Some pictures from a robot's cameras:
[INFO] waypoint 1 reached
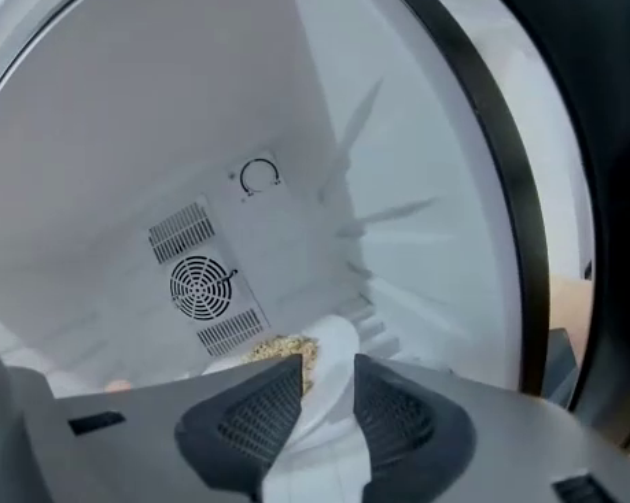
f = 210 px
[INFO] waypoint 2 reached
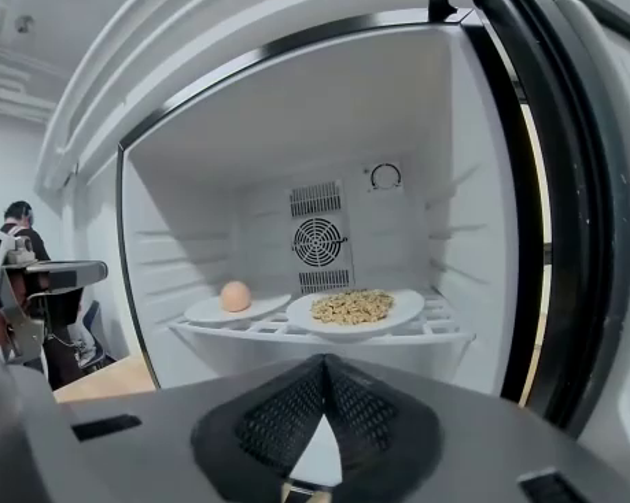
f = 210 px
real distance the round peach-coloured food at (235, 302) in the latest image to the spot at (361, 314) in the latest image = 6.6in
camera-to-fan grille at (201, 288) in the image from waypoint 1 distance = 9.3in
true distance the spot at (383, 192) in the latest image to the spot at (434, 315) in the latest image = 7.9in
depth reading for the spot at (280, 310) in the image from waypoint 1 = 9.9in
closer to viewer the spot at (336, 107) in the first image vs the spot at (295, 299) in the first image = the spot at (336, 107) in the first image
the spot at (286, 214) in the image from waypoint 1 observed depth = 9.5in
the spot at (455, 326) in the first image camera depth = 2.9in
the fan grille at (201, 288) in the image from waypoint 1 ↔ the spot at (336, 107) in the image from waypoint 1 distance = 9.4in
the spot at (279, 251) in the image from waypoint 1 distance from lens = 9.6in
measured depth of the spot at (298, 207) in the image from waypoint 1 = 9.5in
